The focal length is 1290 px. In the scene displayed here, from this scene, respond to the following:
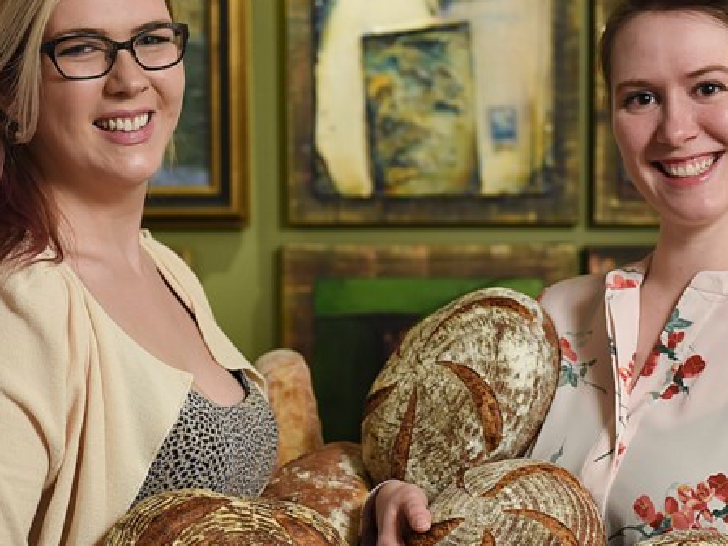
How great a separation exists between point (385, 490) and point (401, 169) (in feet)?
3.02

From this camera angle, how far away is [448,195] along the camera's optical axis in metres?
2.10

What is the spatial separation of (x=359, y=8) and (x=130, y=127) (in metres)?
0.91

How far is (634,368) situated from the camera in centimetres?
137

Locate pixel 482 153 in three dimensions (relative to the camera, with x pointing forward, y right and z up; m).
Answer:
(2.10, 0.19, 0.19)

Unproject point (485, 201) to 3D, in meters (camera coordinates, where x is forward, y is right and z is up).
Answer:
(2.10, 0.20, 0.11)

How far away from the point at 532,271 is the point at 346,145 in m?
0.36

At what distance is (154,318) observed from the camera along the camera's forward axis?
4.29 feet

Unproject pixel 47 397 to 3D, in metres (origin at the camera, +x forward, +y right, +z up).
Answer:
(1.12, -0.28, -0.11)

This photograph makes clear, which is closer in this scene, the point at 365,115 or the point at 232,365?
the point at 232,365

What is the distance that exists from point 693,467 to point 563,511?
187 millimetres

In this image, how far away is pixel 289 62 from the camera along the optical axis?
2105 mm

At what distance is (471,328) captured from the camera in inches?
52.1

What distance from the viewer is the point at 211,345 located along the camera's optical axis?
1369 mm

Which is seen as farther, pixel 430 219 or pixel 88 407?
pixel 430 219

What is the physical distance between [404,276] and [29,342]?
1.03 m

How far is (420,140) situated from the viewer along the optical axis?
210 cm

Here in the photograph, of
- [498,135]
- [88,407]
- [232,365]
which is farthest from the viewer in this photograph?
[498,135]

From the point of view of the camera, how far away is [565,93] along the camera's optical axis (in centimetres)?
210

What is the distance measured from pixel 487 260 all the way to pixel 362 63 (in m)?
0.37

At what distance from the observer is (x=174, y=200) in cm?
209

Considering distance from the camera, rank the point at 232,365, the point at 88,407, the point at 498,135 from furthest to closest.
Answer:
1. the point at 498,135
2. the point at 232,365
3. the point at 88,407

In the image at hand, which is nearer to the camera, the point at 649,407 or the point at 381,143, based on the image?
the point at 649,407
